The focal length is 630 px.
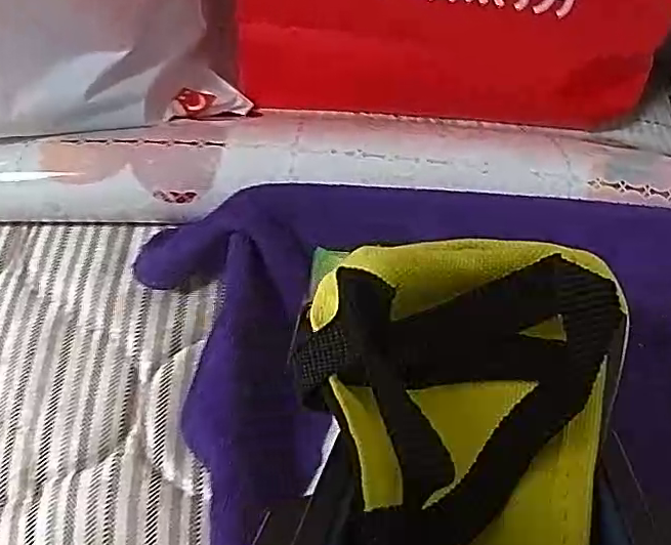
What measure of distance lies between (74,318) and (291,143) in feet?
0.39

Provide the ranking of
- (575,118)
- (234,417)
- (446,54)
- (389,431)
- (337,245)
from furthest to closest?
(575,118) > (446,54) > (337,245) > (234,417) > (389,431)

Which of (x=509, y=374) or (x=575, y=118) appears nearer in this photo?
(x=509, y=374)

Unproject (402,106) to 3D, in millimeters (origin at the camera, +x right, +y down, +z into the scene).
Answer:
(33, -88, 325)

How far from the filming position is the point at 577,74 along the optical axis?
30.5 centimetres

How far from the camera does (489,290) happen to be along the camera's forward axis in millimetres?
108

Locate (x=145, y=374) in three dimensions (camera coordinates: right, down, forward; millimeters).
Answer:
(-76, 39, 240)

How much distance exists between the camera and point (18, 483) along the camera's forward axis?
210 mm

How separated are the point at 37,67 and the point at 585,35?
0.26 m

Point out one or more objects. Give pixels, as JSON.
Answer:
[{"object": "yellow mesh pouch", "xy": [477, 500]}]

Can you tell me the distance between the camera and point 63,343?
9.64 inches

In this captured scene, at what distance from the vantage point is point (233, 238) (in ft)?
0.77

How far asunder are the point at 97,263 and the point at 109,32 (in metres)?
0.10

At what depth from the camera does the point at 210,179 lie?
25.5 centimetres

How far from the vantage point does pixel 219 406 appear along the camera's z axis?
0.20 meters

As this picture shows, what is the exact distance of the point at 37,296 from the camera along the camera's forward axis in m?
0.26

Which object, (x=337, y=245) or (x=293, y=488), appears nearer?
(x=293, y=488)

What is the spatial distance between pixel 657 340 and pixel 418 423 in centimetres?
20.2
